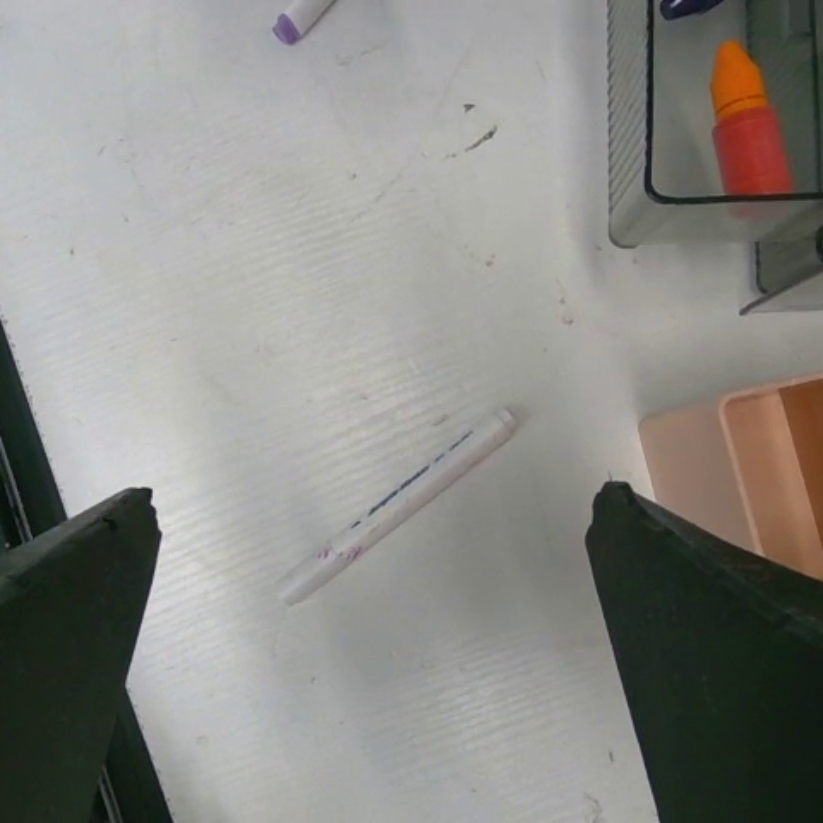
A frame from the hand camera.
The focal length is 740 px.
**Which way should I jog the tool to line it up with the white marker at <496, 427>, left or right?**
Right.

**Lateral offset, tool tip to the yellow cap (m)?**
Right: 0.124 m.

**From the tips of the fingers, how far forward along the approach axis is the yellow cap (m)?**
0.166 m.

**I want to know how far the white marker at <496, 427> is from the camera. Answer in m.**
0.312 m.

